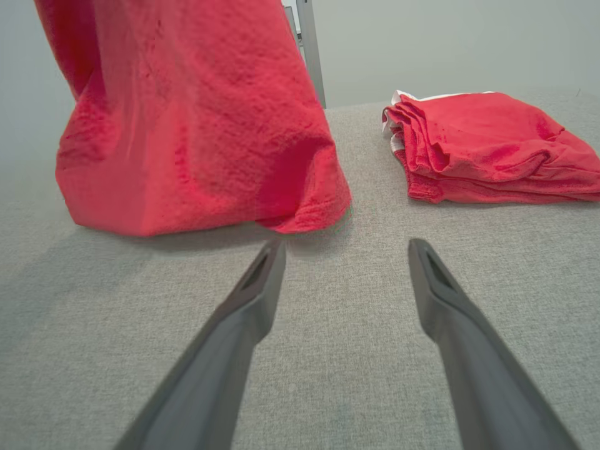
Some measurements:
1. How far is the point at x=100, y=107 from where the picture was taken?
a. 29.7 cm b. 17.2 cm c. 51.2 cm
a. 29.7 cm
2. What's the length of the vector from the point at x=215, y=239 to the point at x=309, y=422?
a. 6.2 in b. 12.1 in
a. 6.2 in
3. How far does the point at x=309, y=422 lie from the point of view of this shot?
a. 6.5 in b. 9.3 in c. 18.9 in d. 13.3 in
a. 6.5 in
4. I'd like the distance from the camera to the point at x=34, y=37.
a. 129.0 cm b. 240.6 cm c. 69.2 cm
c. 69.2 cm
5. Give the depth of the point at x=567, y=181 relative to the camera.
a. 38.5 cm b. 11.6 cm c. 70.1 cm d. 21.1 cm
d. 21.1 cm
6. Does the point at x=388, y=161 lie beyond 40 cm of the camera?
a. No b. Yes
a. No
